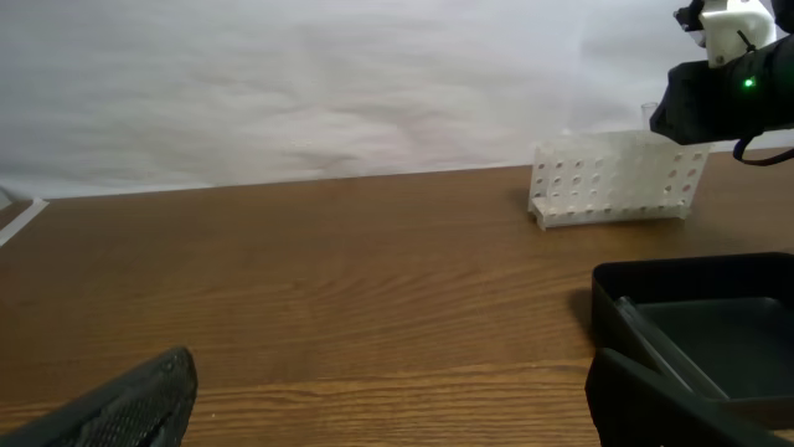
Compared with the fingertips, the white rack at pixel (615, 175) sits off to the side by 23.1 cm right.
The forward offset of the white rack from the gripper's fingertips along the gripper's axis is 36.8 cm.
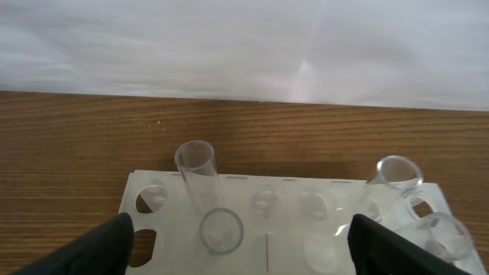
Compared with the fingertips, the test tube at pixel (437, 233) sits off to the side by 10.4 cm right.
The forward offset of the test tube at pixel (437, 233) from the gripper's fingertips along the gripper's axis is 3.1 cm.
